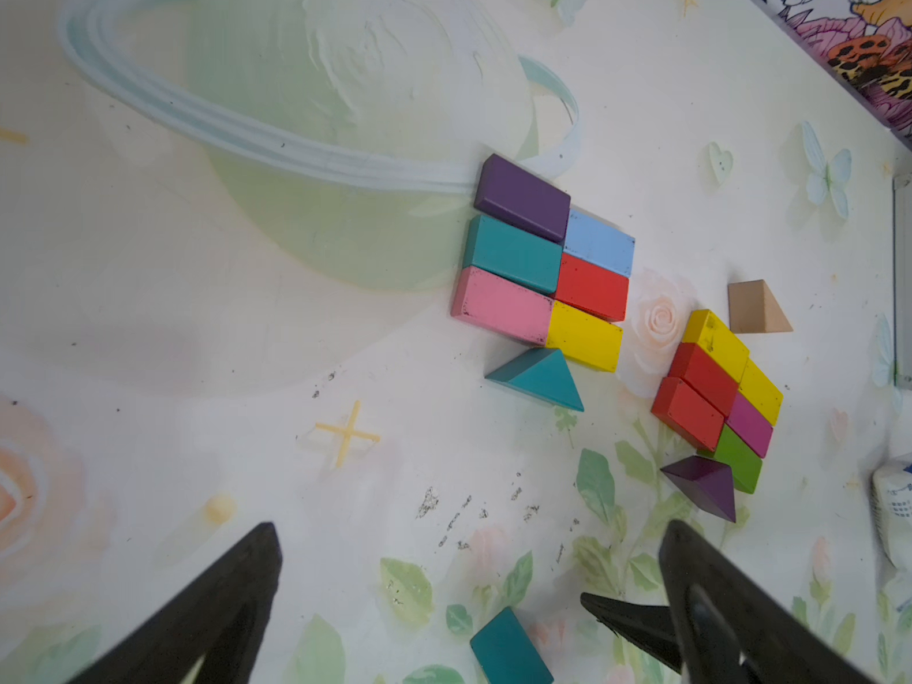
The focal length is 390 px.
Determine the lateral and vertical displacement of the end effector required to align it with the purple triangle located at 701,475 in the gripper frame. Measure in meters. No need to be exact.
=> Right by 0.16 m, down by 0.13 m.
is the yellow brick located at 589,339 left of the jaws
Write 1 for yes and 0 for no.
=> 0
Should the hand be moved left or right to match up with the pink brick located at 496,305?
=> Right.
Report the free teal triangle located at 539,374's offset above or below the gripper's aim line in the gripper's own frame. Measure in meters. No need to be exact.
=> Down by 0.04 m.
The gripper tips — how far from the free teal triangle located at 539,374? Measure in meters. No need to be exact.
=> 0.13 m.
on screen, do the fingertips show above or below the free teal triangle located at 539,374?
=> Below.
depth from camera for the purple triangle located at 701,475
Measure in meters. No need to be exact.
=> 0.28 m.
